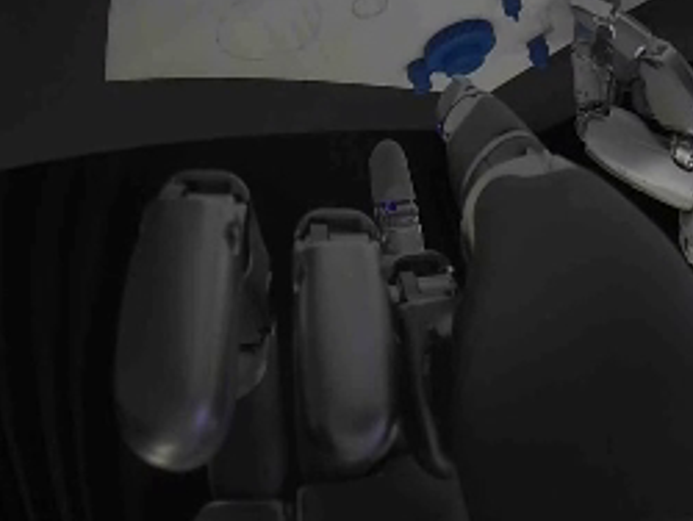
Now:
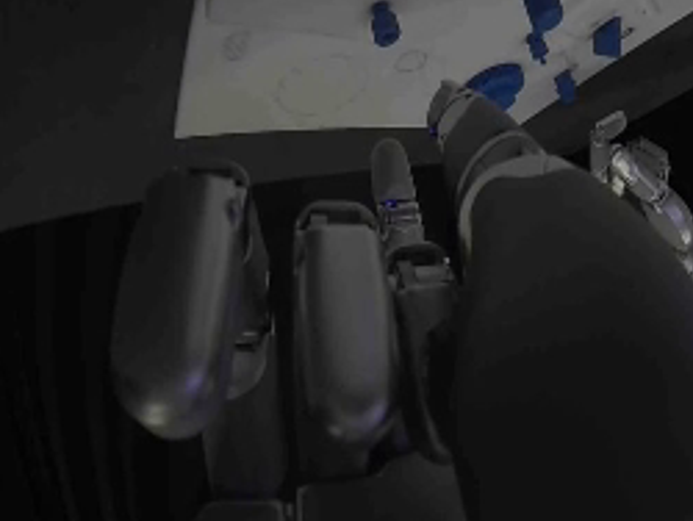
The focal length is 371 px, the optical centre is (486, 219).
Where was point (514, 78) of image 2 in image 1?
[483, 37]
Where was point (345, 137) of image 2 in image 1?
[297, 90]
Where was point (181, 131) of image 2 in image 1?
[113, 73]
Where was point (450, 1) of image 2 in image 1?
out of view
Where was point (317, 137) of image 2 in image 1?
[266, 88]
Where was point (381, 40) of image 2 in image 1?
out of view
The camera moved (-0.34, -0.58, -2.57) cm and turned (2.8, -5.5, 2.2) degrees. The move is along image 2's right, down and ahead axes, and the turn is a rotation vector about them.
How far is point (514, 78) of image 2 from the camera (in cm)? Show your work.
Match in image 1: (483, 37)
Lens distortion: too large to triangulate
Depth ≈ 31.7 cm
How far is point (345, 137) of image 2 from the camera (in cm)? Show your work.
Match in image 1: (297, 90)
Lens distortion: too large to triangulate
Depth ≈ 31.7 cm
